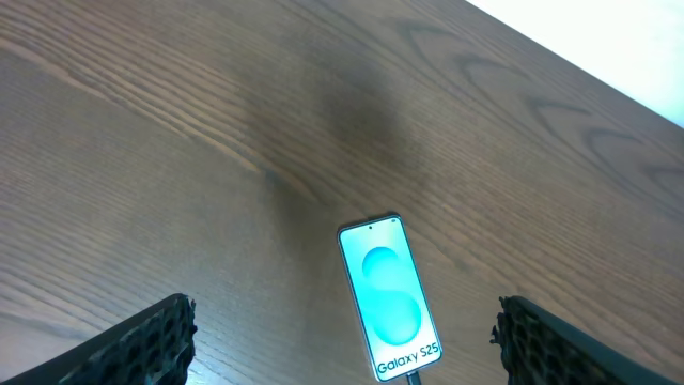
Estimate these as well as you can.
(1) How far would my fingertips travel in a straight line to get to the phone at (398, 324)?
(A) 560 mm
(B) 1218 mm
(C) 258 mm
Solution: C
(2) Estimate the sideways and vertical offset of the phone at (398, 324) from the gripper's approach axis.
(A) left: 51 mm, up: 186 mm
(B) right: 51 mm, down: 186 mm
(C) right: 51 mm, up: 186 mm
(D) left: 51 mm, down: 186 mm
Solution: B
